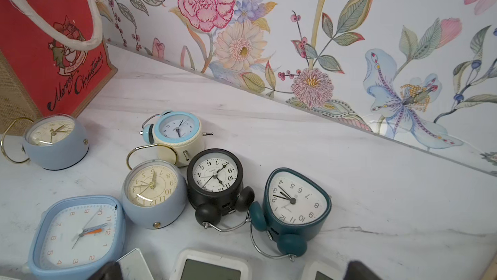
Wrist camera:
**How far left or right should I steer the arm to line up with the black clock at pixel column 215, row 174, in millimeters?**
Left by 27 mm.

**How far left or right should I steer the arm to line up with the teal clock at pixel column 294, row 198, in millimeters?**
Right by 79 mm.

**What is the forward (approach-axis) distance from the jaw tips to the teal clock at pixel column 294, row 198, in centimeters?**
17.8 cm.

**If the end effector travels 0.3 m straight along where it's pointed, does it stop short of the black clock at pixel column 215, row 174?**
No.

